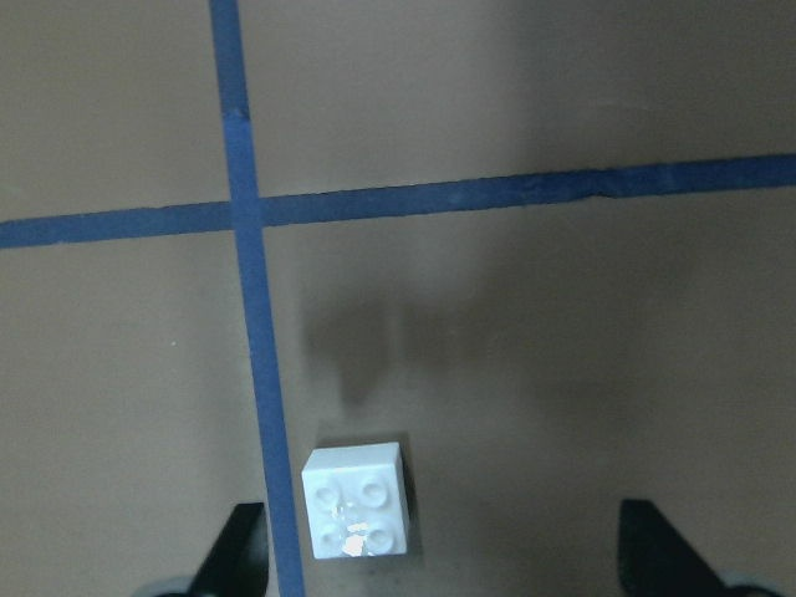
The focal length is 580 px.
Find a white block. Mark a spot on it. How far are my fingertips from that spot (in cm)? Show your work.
Where the fingertips would meet: pixel (445, 507), depth ~ 16.0 cm
White block: pixel (355, 494), depth ~ 19.2 cm
Forward = object depth - fingertip depth = 19.2 - 16.0 = 3.2 cm
Right of the fingertips ~ -2.8 cm
Down from the fingertips ~ 0.7 cm
Straight-line distance = sqrt(forward**2 + right**2 + down**2) = sqrt(3.2**2 + (-2.8)**2 + 0.7**2) = 4.3 cm
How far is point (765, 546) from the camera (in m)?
0.201
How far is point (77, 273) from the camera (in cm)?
21.0
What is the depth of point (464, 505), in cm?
20.9
